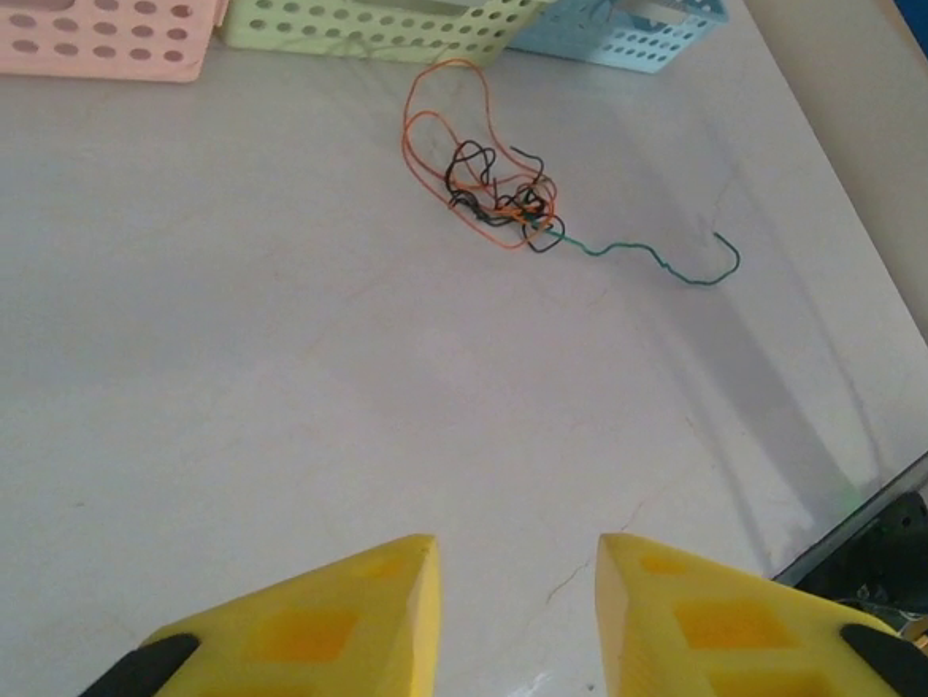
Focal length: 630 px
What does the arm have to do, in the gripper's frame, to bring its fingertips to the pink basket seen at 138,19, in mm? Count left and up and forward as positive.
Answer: (+167, +78, +235)
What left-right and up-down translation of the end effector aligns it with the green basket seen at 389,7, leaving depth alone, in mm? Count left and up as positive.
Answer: (+73, +86)
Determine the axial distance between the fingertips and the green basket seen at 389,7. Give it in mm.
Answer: 334
